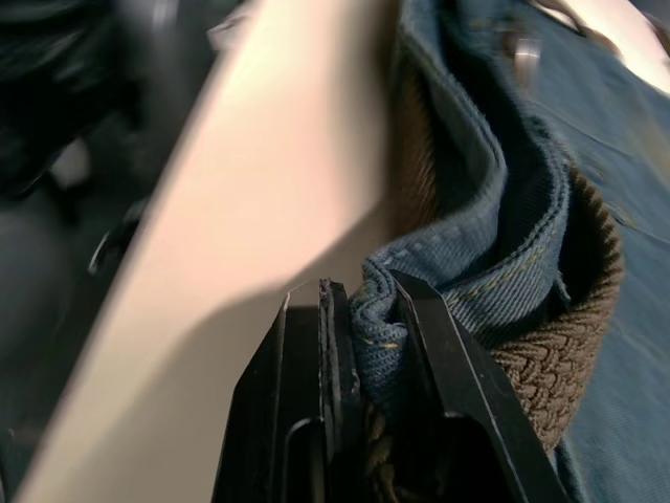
camera to the spot at pixel column 642, row 482 distance pls
A rough figure will do.
128 millimeters
Can you tell how far the spot at pixel column 446, row 279 is from the camera? A rough figure will do.
99 millimeters
How far does the spot at pixel column 366, row 160 sit from the spot at pixel column 446, row 279? A rough figure will do.
85 millimeters
